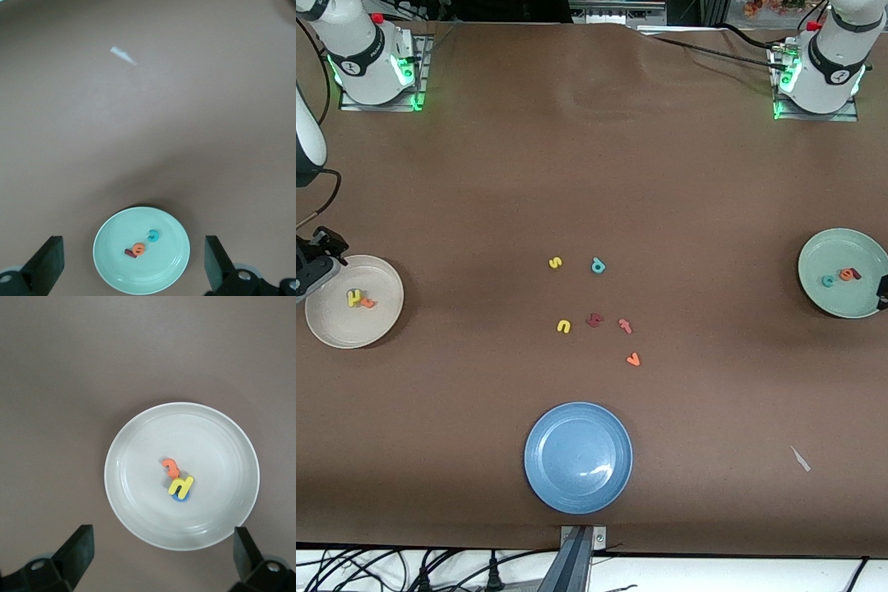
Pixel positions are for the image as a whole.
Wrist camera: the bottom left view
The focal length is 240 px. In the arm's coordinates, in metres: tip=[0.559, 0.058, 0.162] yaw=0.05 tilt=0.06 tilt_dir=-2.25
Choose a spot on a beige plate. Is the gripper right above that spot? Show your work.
Beige plate: pixel (131, 506)
Spot straight below the gripper: (176, 471)
Offset right in the image ≈ -0.064 m
Offset up in the image ≈ -0.051 m
Image right, in the arm's axes = (cos(yaw), sin(yaw)) = (cos(0.05), sin(0.05)) = (0.999, 0.050)
Image up, in the arm's axes = (-sin(yaw), cos(yaw)) = (-0.050, 0.999)
Move = offset right × image right + offset up × image up = -0.064 × (0.999, 0.050) + (-0.051) × (-0.050, 0.999) = (-0.061, -0.054) m
Target = tip + move = (0.559, 0.058) + (-0.061, -0.054) = (0.498, 0.004) m
Distance to move = √((-0.061)² + (-0.054)²) = 0.081 m
Lined up (within 0.02 m)? 0.081 ≥ 0.02, so no
